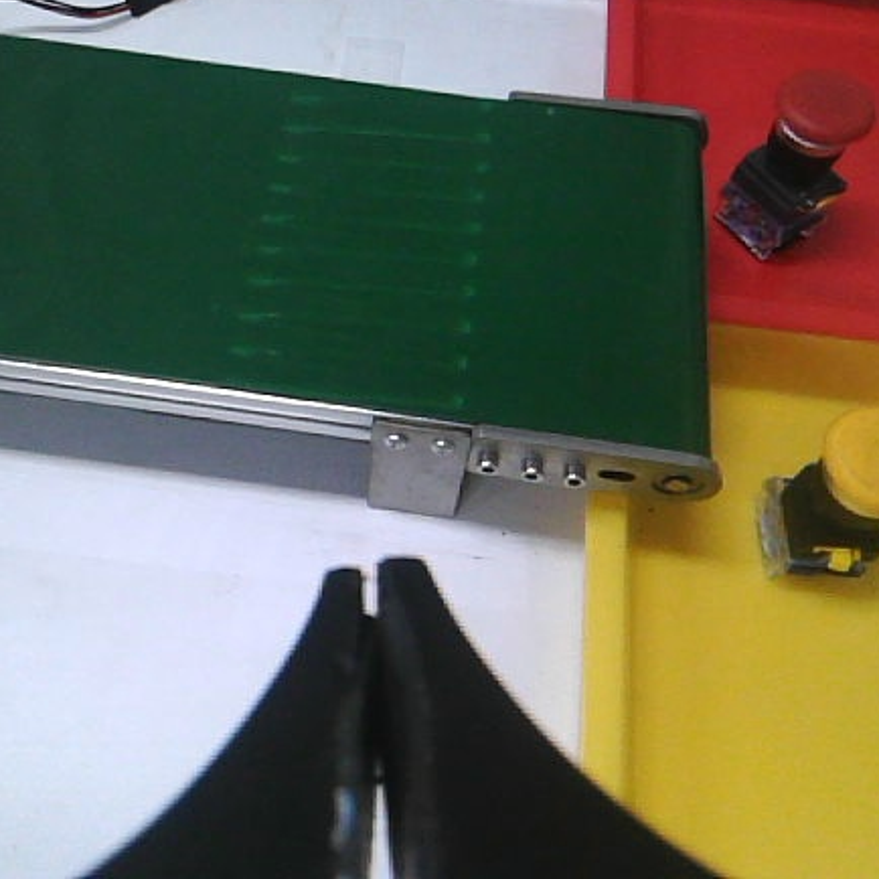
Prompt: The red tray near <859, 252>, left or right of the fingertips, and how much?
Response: Right 21.9 cm.

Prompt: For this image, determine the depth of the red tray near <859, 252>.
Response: 44.7 cm.

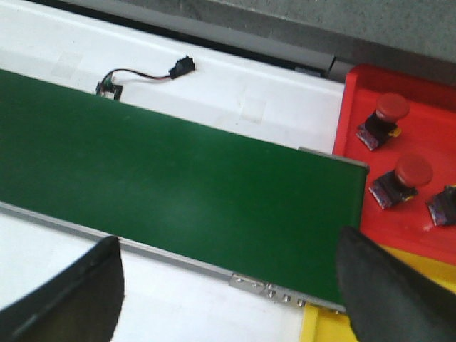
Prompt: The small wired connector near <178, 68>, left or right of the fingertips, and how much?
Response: Left 6.9 cm.

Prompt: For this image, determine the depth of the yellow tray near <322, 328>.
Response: 36.8 cm.

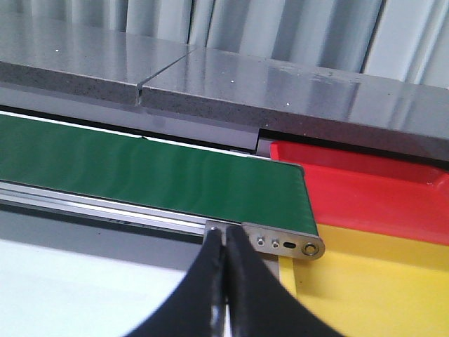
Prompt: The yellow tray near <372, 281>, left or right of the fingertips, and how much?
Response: Right 16.0 cm.

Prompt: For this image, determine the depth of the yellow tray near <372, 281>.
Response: 37.6 cm.

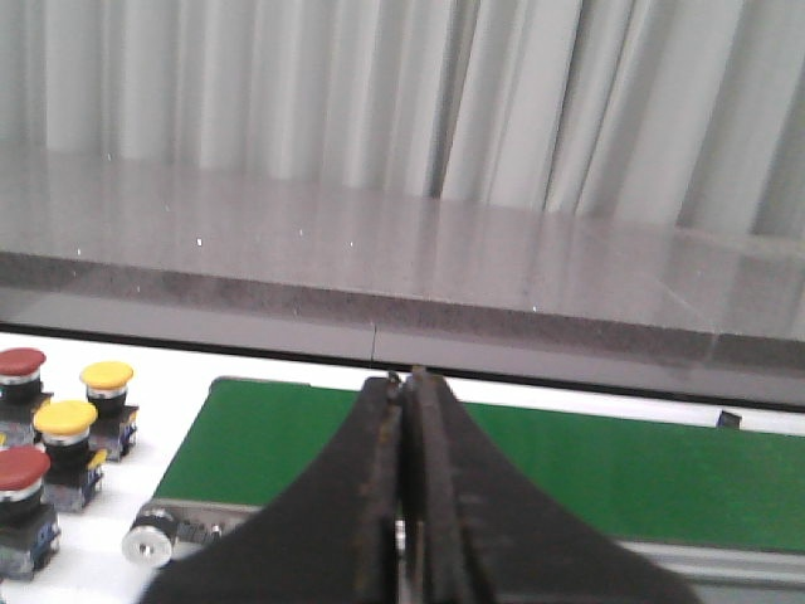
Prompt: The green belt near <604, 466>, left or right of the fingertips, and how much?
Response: Right 15.1 cm.

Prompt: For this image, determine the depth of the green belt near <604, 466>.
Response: 45.5 cm.

